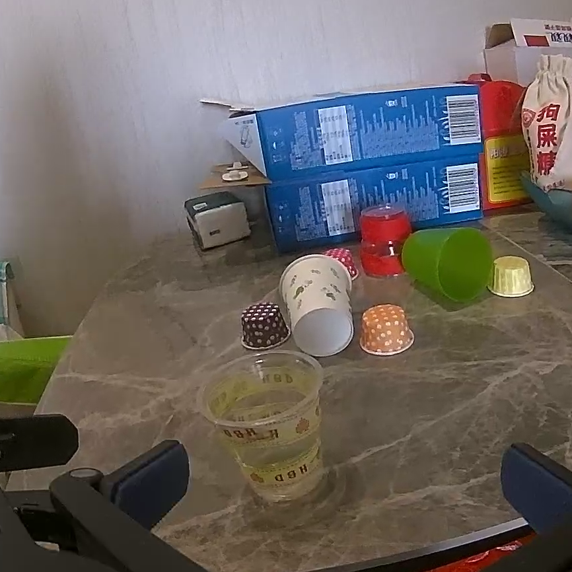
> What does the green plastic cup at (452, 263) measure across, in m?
Approx. 0.094 m
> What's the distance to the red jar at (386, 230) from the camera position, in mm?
Approx. 550 mm
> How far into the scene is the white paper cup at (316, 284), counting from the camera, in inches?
Approx. 17.1 in
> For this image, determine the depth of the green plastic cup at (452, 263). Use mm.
Approx. 477 mm
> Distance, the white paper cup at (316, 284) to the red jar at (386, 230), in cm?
Approx. 15.4 cm
